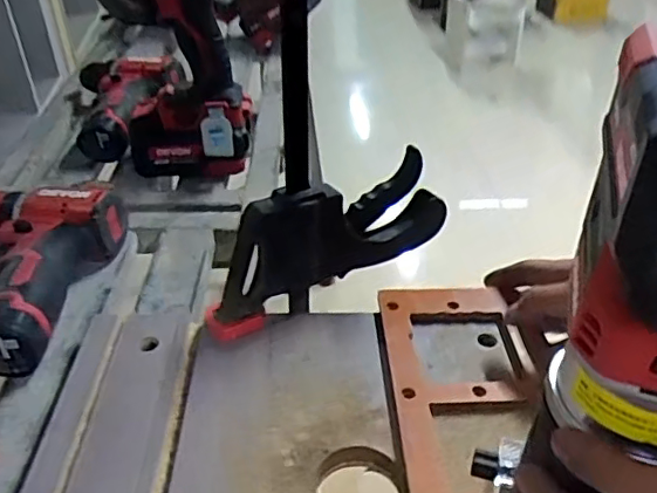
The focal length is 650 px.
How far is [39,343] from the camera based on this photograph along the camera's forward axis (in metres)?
0.450

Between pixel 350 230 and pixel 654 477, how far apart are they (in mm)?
290

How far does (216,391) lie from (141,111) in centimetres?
37.4

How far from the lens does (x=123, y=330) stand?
466 millimetres

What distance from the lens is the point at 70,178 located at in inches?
27.39

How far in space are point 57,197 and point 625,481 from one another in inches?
18.61

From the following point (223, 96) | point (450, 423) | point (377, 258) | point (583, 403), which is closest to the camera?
point (583, 403)

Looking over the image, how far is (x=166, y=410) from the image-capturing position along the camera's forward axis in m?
0.425

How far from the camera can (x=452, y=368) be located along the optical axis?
17.49 inches

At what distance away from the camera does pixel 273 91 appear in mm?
846

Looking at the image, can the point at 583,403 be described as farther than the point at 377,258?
No

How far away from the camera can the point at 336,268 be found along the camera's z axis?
49.5 centimetres

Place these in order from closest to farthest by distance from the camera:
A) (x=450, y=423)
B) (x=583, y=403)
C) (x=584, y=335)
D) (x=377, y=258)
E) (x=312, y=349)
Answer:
(x=584, y=335) → (x=583, y=403) → (x=450, y=423) → (x=312, y=349) → (x=377, y=258)

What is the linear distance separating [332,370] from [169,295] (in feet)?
0.549

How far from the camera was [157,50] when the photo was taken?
99.4cm

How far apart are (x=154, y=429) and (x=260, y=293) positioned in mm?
119

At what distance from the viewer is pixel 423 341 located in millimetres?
461

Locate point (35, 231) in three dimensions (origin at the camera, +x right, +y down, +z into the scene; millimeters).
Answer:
(-235, -12, 535)

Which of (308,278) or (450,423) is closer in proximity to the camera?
(450,423)

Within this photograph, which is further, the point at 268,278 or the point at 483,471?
the point at 268,278

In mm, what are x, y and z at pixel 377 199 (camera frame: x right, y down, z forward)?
(37, -35, 487)

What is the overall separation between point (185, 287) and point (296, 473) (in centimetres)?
21.6

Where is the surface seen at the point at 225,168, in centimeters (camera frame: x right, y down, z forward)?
(-10.6, -8.1, 68.3)
